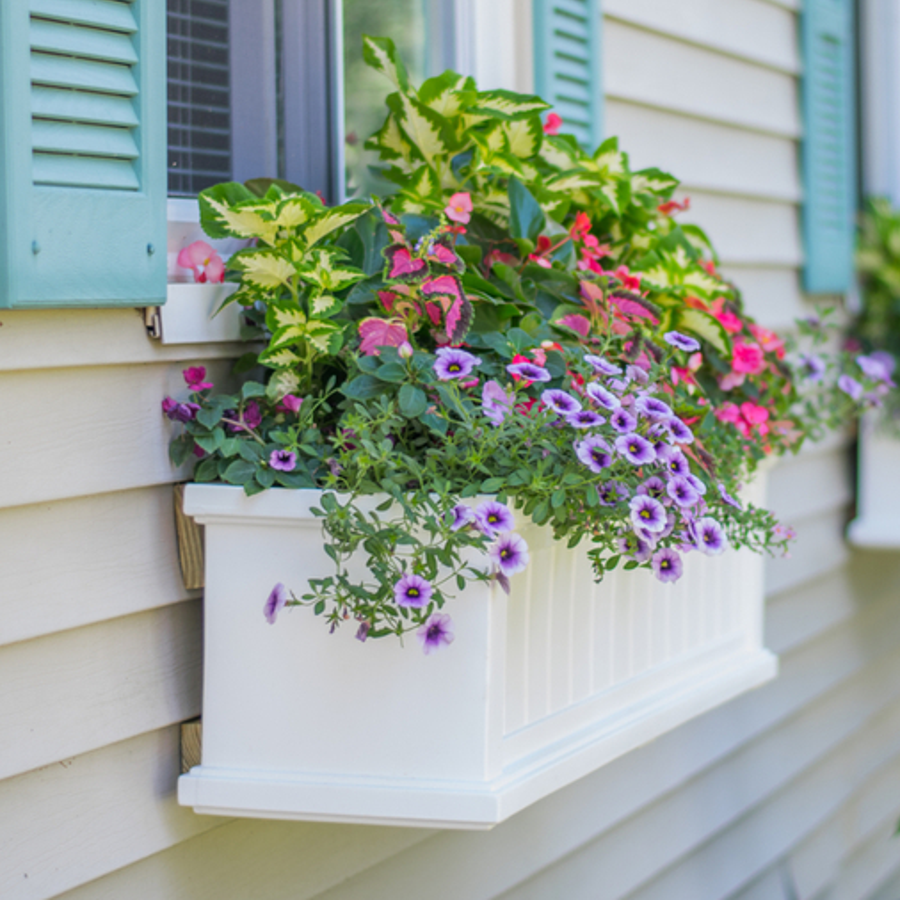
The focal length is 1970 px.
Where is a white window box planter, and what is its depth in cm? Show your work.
Location: (463, 692)
Opposite edges: (207, 692), (772, 660)
Span in pixels = sqrt((772 - 207)^2 + (692 - 660)^2) = 566 px
Real span: about 54.0 cm
Depth = focal length * real span / span in pixels = 1970 * 54.0 / 566 = 188.0 cm
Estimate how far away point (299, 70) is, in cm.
213.1
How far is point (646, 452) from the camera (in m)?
1.848
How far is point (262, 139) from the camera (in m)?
2.083
